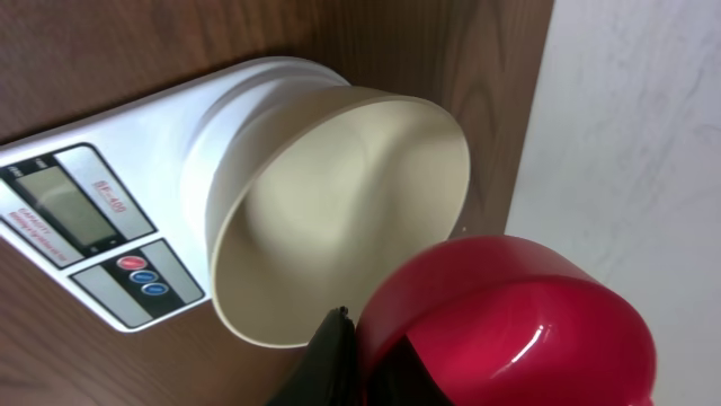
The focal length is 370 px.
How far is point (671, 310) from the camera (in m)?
0.407
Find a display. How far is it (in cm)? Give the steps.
Pixel: (59, 196)
Edges: (35, 173), (96, 241)
Apparent span = √((96 − 35)² + (241 − 173)²) = 91 px
Physical span ≈ 4.8 cm
Distance from the camera = focal length × physical span / apparent span = 370 × 4.8 / 91 = 19.5 cm
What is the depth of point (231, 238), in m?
0.220
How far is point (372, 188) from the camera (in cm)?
27.2
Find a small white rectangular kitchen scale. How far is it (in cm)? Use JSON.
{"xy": [106, 202], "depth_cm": 19.7}
